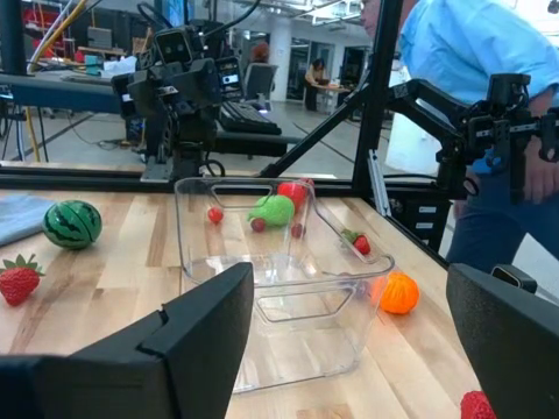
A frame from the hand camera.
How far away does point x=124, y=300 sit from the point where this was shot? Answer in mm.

It's about 336 mm away.

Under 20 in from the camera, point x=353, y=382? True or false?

true

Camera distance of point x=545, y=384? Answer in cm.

Somewhere near 6 cm.

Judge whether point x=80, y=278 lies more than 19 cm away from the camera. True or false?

true

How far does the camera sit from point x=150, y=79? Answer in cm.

53 cm from the camera.

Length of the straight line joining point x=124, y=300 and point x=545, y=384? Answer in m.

I'd say 0.33 m.

